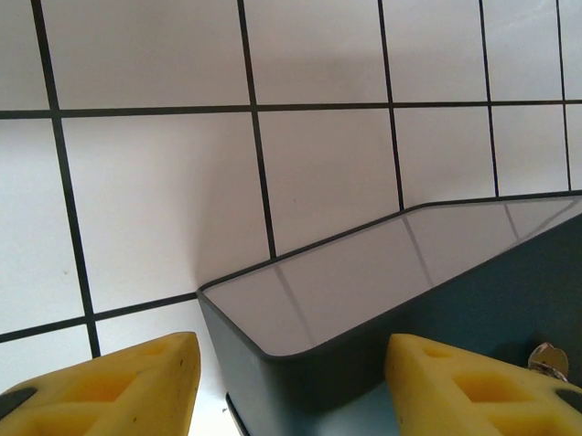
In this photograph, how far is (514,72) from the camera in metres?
0.301

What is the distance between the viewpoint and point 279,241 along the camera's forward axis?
0.216 m

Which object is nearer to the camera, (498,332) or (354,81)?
(498,332)

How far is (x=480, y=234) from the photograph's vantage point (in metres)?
0.148

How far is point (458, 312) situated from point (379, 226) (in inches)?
5.23

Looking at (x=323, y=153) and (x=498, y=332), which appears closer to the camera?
(x=498, y=332)

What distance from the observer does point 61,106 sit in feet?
0.557

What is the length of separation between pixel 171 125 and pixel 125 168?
3.3cm

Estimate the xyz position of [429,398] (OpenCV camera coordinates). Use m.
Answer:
(0.026, 0.034, 0.068)

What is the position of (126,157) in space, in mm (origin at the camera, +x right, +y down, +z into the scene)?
(-83, -31, 182)

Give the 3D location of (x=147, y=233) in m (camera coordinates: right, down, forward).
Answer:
(-0.074, 0.008, 0.186)

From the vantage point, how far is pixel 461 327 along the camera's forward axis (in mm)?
104

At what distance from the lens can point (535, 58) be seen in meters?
0.312

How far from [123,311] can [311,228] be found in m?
0.114

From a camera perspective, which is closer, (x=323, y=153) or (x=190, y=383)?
(x=190, y=383)

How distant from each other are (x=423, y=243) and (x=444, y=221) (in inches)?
1.75

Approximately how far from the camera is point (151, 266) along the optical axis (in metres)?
0.187

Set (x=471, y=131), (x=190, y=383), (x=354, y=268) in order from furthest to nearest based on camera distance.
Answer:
(x=471, y=131), (x=354, y=268), (x=190, y=383)

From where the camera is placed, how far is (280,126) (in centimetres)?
21.6

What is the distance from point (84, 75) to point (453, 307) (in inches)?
7.41

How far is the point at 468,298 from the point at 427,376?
0.044m

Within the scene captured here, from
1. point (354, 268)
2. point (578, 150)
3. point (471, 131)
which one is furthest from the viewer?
point (578, 150)

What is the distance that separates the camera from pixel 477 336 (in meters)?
0.106
